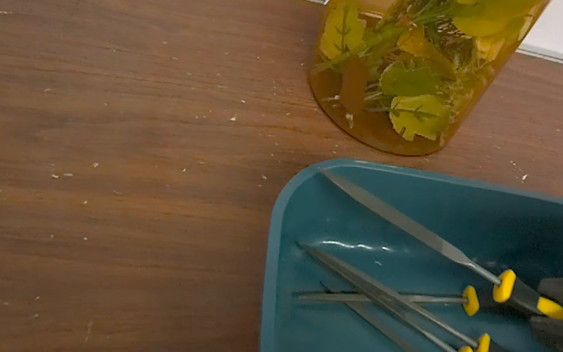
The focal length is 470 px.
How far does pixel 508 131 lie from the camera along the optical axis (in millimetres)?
441

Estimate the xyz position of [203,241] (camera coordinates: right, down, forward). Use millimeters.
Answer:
(-41, 36, 308)

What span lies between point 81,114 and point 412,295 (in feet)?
0.790

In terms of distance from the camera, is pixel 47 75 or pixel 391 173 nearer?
pixel 391 173

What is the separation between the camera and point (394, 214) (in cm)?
30.4

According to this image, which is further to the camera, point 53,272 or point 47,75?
point 47,75

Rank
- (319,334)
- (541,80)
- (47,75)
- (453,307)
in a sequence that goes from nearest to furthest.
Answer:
1. (319,334)
2. (453,307)
3. (47,75)
4. (541,80)

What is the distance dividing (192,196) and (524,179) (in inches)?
11.38

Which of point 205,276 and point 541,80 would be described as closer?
point 205,276

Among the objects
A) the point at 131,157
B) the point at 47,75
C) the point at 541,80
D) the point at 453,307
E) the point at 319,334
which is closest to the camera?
the point at 319,334

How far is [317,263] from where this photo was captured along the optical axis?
0.307 meters

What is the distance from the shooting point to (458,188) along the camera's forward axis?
29.4 cm

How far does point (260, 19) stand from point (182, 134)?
0.494 feet

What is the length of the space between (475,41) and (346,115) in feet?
0.397

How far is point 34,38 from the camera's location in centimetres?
37.9

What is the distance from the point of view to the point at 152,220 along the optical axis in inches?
12.24

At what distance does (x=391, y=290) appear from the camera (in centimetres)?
29.8

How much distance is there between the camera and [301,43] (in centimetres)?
44.0

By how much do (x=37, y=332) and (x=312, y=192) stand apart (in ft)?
0.471

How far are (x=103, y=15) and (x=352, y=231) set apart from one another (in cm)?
25.2

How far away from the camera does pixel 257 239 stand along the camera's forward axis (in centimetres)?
31.4

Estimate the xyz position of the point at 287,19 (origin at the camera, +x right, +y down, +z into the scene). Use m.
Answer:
(0.009, -0.139, 0.455)

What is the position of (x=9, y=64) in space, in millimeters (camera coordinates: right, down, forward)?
(-169, -70, 360)
